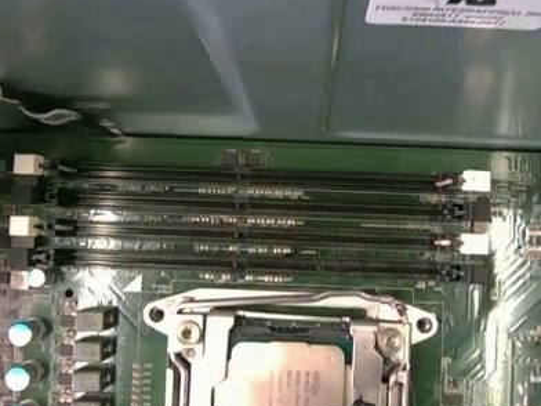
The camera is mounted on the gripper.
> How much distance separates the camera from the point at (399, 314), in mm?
187 mm
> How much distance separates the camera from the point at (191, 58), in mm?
123 mm
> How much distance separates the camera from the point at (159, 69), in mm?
134 mm
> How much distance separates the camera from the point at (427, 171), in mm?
192 mm
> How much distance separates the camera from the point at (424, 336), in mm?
189 mm
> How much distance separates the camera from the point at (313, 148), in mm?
197 mm
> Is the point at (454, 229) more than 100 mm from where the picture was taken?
yes
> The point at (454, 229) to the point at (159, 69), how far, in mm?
111 mm
